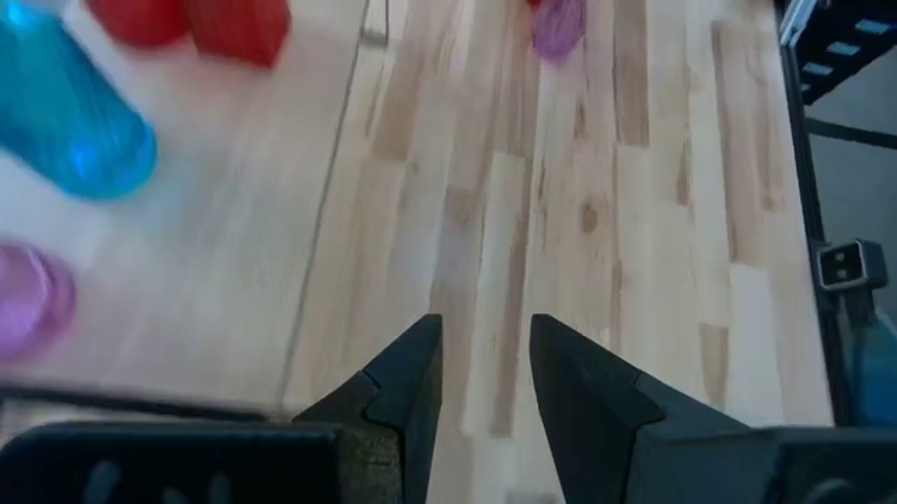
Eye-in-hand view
> In this wrist-cam shot, is the red vase at 238,27 on the left or the right side of the fingers?
Left.
> How far in front of the tool tip does the teal bottle-shaped vase at 73,130 sit along the gripper's axis, ignoring sideways offset? Round it. Write numbers in words.
Thirteen centimetres.
> In this image, how far are the gripper's fingertips from the pink vase at 35,277? Round it. Write numbers in words.
Twenty-five centimetres.
> vertical gripper-frame offset to the red vase at 238,27? Round it. Write numbers in words.
Up nine centimetres.
> Which side of the fingers is the teal bottle-shaped vase at 73,130 on, and how far over? Round it. Write numbers in words.
Left nineteen centimetres.
> Along the approach vector, what's the offset from the TCP to the red vase at 238,27? Round it. Write numbers in words.
Twenty-one centimetres.
> in my own camera frame should I move up or down so I'm pointing straight at the teal bottle-shaped vase at 73,130
Up.
